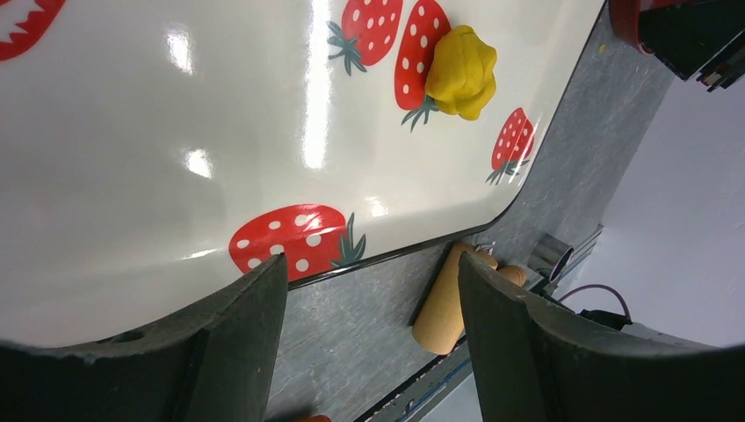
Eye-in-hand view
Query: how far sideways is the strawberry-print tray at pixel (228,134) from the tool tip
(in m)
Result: left by 0.06 meters
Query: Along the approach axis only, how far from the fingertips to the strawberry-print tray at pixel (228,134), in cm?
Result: approximately 3 centimeters
